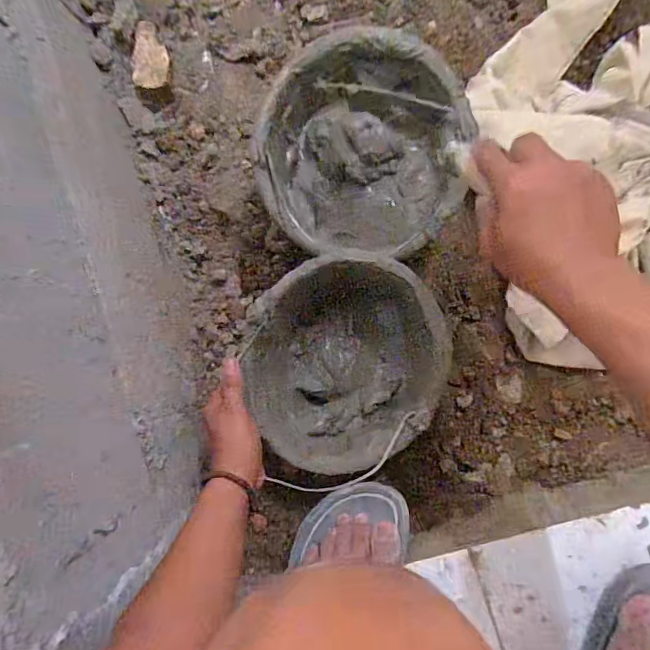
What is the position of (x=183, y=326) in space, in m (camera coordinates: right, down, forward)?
(-0.211, 0.003, 0.708)

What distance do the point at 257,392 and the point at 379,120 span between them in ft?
1.176

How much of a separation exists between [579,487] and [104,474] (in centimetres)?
48.4

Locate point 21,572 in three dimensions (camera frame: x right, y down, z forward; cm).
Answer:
(-21.0, 17.1, 32.7)

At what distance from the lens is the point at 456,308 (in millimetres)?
658

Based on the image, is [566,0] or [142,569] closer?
[142,569]

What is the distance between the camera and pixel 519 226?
13.18 inches

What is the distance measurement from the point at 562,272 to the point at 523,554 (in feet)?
1.051

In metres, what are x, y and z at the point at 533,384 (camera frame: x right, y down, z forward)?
(0.272, 0.078, 0.617)

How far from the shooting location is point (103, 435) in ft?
1.518

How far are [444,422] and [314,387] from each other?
184mm

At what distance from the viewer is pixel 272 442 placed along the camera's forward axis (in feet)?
1.808

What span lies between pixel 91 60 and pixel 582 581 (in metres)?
0.908

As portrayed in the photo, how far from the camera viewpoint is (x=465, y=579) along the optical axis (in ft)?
1.602

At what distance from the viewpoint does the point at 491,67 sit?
667mm

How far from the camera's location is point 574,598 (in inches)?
18.59

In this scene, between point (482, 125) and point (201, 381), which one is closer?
point (482, 125)

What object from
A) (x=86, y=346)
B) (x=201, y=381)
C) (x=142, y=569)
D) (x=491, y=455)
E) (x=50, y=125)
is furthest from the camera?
(x=201, y=381)

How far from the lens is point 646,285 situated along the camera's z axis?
300mm

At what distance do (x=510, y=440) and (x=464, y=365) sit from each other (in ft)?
0.371

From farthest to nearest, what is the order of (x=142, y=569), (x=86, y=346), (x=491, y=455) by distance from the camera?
1. (x=491, y=455)
2. (x=86, y=346)
3. (x=142, y=569)

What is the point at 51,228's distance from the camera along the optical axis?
493 mm

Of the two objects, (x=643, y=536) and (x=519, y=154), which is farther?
(x=643, y=536)
